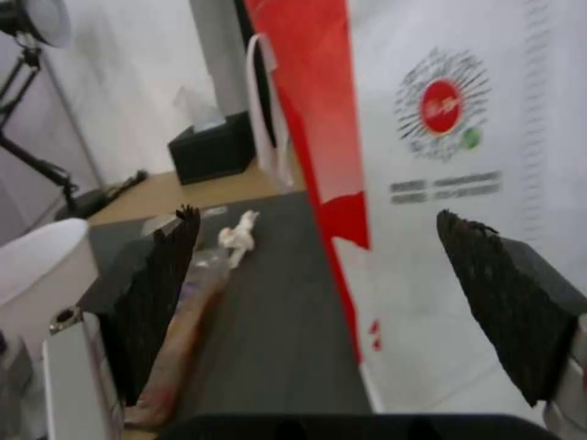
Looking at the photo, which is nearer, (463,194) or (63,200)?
(463,194)

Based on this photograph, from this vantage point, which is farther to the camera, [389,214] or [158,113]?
[158,113]

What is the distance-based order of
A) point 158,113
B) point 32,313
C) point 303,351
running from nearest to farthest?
1. point 303,351
2. point 32,313
3. point 158,113

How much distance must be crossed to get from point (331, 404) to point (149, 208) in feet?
2.210

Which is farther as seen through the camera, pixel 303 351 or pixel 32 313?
pixel 32 313

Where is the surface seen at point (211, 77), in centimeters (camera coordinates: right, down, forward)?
(-21.4, -27.5, 75.5)

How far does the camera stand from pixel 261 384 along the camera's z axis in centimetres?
31.1

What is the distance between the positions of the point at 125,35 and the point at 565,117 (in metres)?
0.995

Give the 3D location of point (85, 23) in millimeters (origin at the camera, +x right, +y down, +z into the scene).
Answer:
(-610, -433, 854)

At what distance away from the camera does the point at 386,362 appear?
221 mm

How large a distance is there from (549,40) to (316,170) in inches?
5.32

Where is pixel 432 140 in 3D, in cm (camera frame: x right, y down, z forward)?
(7.6, -3.3, 16.3)

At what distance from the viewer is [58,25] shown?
0.745 m

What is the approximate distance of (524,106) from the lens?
14.7 centimetres

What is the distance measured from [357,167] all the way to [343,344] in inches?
7.24

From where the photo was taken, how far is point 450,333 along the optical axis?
0.641 ft

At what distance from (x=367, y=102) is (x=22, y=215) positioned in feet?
4.437

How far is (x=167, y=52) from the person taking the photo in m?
0.824

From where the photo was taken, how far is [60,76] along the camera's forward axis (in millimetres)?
953

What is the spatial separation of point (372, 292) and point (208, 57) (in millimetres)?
790

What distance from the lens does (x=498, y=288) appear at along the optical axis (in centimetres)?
9.2

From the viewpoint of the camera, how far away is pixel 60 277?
0.433 meters

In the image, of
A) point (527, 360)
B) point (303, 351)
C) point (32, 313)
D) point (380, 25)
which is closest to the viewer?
point (527, 360)
